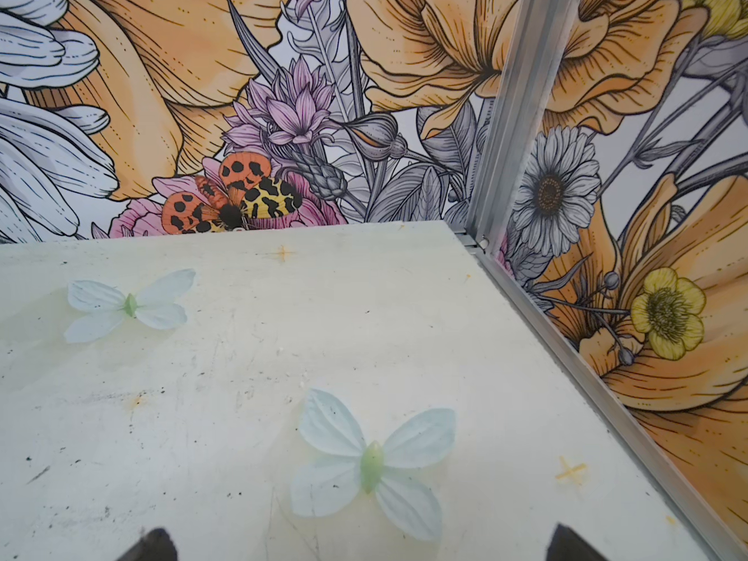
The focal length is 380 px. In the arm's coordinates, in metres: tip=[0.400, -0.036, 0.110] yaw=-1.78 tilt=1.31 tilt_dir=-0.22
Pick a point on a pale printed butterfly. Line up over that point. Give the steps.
Pale printed butterfly: pixel (370, 464)
Going straight down, the gripper lands: below the image
Error right in the image: about 0.015 m
Error up in the image: about 0.085 m
Image right, in the arm's axes = (cos(yaw), sin(yaw)) = (cos(-1.78), sin(-1.78)) = (-0.208, -0.978)
Image up, in the arm's axes = (-sin(yaw), cos(yaw)) = (0.978, -0.208)
Move = error right * image right + error up * image up = 0.015 * (-0.208, -0.978) + 0.085 * (0.978, -0.208) = (0.080, -0.032) m
Target = tip + move = (0.400, -0.036) + (0.080, -0.032) = (0.480, -0.068) m
Distance to move = sqrt(0.080^2 + (-0.032)^2) = 0.086 m
Lined up to begin with (within 0.02 m)? 0.086 >= 0.02, so no
